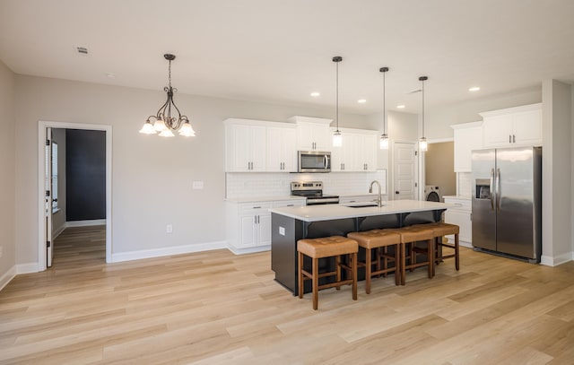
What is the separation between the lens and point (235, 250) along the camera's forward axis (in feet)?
17.4

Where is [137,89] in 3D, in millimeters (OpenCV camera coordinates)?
(-2350, -1468, 4922)

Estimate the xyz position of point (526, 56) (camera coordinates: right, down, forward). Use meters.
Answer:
(2.81, -1.48, 3.67)

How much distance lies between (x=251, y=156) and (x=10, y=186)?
11.0 feet

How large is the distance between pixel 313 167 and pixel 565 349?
4.35 meters

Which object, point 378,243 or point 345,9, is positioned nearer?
point 345,9

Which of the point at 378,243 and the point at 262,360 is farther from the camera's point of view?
the point at 378,243

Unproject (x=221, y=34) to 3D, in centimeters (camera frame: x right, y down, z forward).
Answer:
(-65, -146, 309)

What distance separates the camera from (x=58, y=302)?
3.30 meters

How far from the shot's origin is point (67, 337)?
2.61m

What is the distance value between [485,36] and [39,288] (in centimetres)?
567

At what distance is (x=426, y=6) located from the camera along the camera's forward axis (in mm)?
2600

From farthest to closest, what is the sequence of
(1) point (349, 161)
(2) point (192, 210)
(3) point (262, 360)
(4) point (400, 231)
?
1. (1) point (349, 161)
2. (2) point (192, 210)
3. (4) point (400, 231)
4. (3) point (262, 360)

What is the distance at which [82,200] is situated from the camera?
8.28 metres

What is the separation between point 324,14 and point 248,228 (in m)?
3.50

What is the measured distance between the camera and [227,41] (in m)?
3.26

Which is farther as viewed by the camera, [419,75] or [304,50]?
[419,75]

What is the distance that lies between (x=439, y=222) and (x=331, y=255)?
2272 millimetres

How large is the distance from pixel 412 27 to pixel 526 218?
3587 millimetres

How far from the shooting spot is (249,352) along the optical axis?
2373 millimetres

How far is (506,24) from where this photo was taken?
2900mm

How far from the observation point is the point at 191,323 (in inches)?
112

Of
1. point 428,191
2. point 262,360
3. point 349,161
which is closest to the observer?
point 262,360
